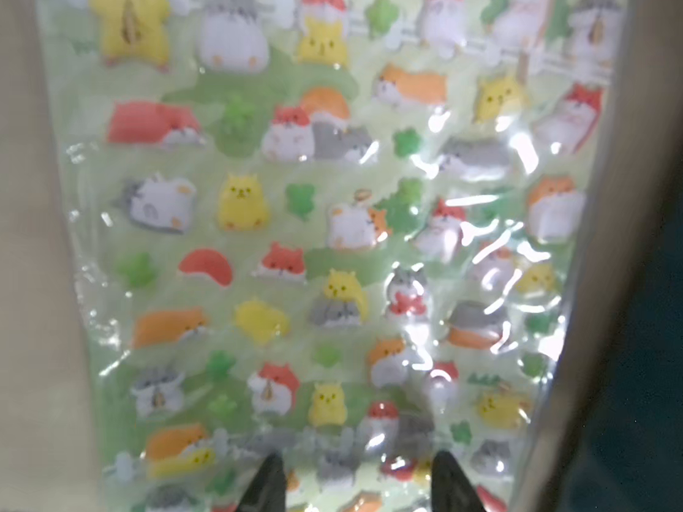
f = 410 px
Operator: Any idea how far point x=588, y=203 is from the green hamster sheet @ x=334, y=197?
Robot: Close to 5.5cm.
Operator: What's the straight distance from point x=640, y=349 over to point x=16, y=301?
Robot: Roughly 13.0cm in a straight line.
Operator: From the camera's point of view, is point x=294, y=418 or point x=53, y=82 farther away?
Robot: I think point x=294, y=418.
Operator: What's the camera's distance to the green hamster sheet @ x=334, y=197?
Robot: Maybe 7.7cm.
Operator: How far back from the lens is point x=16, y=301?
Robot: Estimated at 7.7cm.
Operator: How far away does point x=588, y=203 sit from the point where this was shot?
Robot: About 8.5cm.
